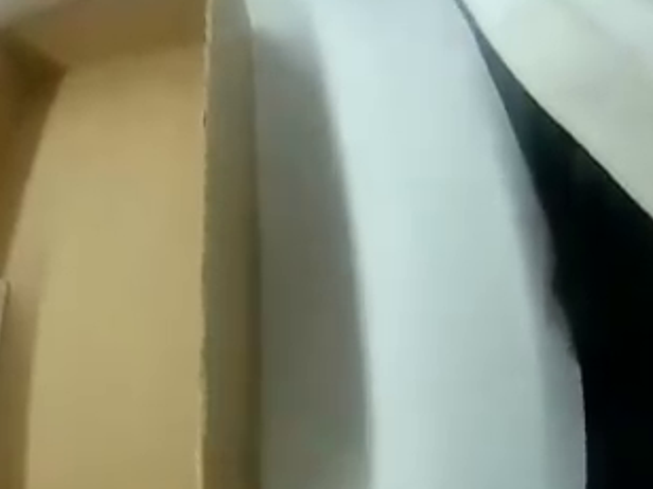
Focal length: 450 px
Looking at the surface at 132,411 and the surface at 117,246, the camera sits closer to the surface at 132,411.
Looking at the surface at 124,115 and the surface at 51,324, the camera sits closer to the surface at 51,324.
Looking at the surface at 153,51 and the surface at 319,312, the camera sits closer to the surface at 319,312.
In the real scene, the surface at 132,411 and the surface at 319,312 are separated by 78 millimeters, point to point.
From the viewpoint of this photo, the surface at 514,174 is 193 millimeters away.
